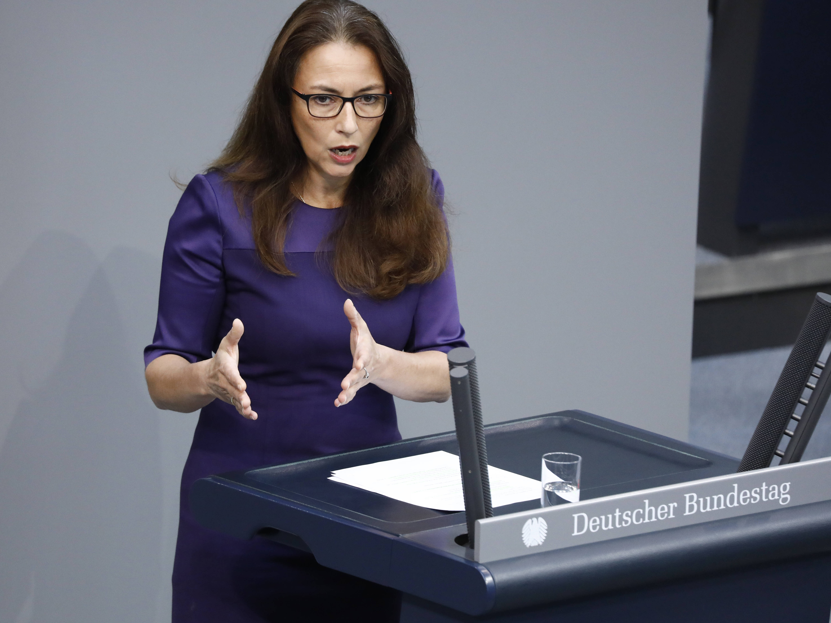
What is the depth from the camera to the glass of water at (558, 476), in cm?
948.0
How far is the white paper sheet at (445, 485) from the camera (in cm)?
962.0
